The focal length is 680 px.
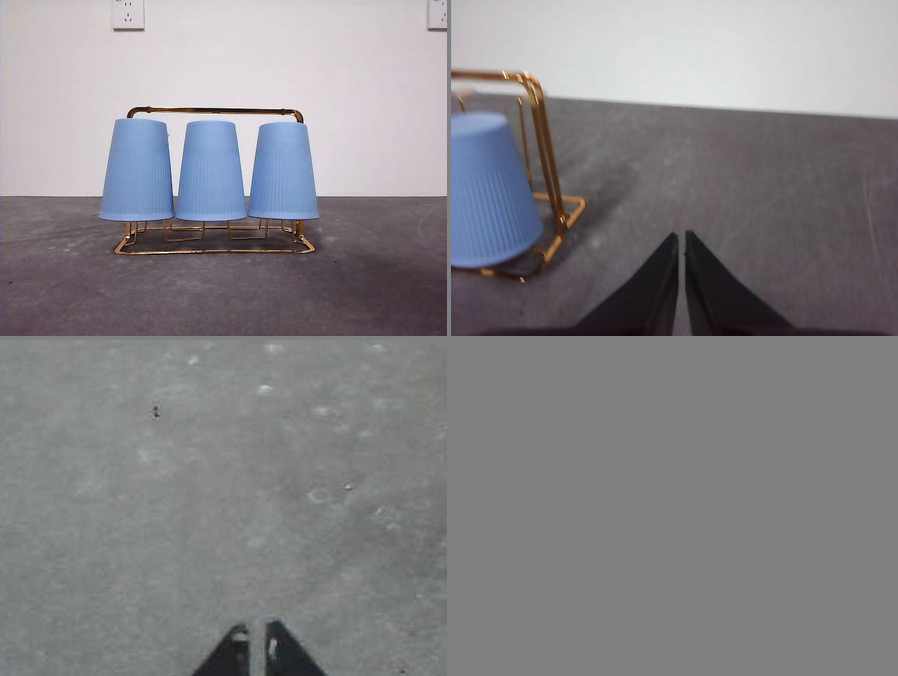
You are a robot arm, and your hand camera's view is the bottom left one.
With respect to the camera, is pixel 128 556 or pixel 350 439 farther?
pixel 350 439

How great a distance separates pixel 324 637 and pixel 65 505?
17.6cm

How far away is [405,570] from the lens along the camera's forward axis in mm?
309

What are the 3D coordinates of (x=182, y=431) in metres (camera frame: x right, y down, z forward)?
(-0.027, -0.050, 0.441)

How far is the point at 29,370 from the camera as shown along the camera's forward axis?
0.55 metres

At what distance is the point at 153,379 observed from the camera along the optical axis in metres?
0.51

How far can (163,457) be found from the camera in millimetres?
416

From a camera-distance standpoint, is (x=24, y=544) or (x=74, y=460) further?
(x=74, y=460)

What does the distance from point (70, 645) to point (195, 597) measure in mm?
57

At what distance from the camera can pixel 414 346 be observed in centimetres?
50.2

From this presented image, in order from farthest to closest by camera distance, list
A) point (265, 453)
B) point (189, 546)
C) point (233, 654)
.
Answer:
1. point (265, 453)
2. point (189, 546)
3. point (233, 654)

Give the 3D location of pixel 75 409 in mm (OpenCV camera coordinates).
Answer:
(-104, -70, 485)

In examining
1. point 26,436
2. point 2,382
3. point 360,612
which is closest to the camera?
point 360,612

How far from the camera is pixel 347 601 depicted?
0.979 feet

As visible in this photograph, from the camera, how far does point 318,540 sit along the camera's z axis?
1.096ft

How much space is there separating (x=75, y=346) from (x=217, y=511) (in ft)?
0.94

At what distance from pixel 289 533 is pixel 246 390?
0.17 m

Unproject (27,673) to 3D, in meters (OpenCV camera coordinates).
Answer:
(-0.081, 0.068, 0.290)

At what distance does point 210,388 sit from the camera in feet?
1.59

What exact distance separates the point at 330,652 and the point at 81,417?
10.70 inches

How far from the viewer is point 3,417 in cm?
48.7

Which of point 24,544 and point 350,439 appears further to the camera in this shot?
point 350,439

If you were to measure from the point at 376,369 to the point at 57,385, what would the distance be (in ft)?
0.78
